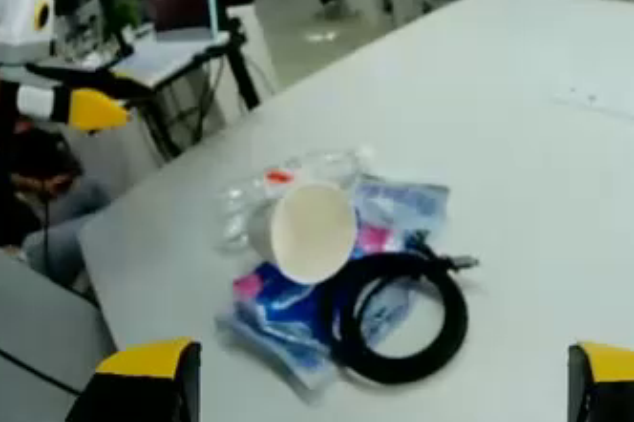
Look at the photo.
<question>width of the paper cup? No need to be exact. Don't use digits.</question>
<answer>Seven centimetres</answer>
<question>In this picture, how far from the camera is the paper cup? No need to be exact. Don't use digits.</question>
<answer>Twenty-eight centimetres</answer>
